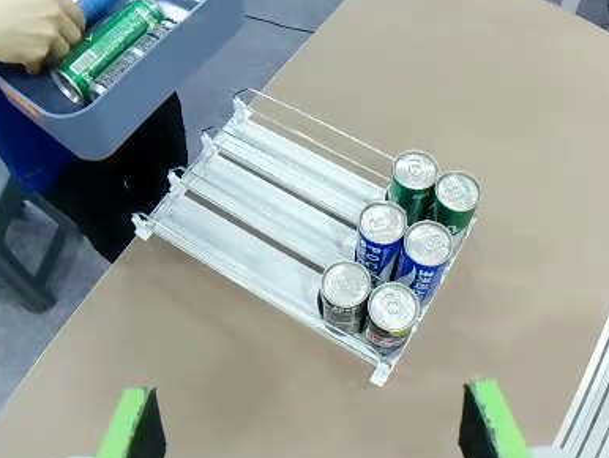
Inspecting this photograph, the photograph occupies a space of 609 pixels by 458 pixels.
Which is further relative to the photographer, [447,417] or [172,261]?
[172,261]

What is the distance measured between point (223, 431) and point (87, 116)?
1.257 feet

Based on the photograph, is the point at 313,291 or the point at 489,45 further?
the point at 489,45

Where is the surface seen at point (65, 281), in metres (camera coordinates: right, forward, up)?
(-0.754, 1.683, -0.169)

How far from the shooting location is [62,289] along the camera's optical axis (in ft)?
5.493

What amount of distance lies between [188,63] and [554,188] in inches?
20.66

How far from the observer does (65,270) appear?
169.9cm

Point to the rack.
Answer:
(262,174)

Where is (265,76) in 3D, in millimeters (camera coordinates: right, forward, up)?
(-145, 2072, 569)

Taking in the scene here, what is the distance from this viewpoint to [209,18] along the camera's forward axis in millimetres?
562

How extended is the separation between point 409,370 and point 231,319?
0.226 m

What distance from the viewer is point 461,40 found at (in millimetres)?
885

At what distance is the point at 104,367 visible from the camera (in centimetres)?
67.0

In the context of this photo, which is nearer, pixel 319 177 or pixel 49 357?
pixel 49 357

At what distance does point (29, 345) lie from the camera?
1595 millimetres

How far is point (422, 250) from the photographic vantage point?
569 millimetres

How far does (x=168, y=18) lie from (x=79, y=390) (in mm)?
460

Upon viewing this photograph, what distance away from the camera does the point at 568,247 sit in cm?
71.7
